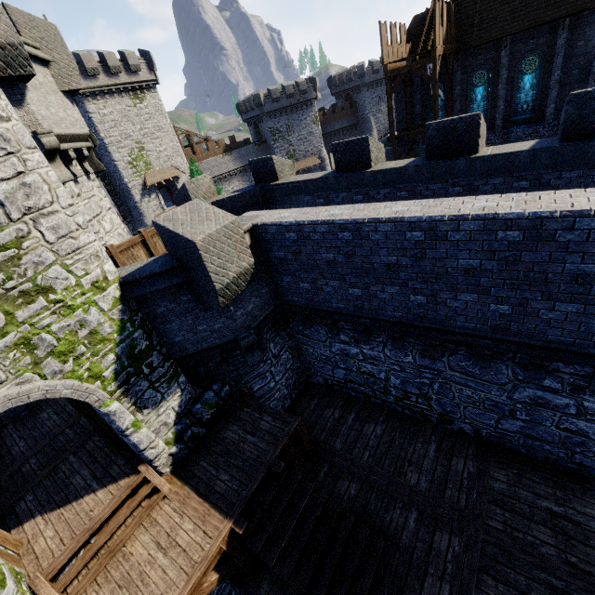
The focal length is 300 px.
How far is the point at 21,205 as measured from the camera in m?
5.25

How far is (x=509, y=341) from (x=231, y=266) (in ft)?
20.0

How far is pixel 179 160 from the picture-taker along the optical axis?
41.3 m

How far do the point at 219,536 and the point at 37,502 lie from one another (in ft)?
17.0

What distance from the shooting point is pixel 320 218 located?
6.86m

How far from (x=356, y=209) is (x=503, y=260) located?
3062mm

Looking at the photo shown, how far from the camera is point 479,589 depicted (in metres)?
6.24

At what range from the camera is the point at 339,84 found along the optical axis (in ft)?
190

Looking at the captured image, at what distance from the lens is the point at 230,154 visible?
48281mm

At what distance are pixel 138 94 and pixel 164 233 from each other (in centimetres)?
4082

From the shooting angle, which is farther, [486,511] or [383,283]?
[486,511]

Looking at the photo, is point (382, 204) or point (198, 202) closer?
point (382, 204)

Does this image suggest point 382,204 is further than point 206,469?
No

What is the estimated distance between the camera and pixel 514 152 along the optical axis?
736cm

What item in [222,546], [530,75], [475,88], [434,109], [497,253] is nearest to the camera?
[497,253]

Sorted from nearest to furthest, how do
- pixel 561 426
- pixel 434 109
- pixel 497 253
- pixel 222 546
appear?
pixel 497 253
pixel 222 546
pixel 561 426
pixel 434 109

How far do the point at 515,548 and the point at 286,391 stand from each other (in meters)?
7.23

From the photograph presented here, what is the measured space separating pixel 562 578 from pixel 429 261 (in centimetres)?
703

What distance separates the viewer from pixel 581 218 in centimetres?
428

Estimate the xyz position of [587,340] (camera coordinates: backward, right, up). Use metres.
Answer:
(-5.15, 5.02, -0.75)

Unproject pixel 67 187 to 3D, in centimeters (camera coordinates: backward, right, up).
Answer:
(-967, -748, 358)

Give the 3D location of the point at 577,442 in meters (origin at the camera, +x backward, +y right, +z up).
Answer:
(-6.97, 6.57, -3.41)

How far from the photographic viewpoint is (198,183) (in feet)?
39.1
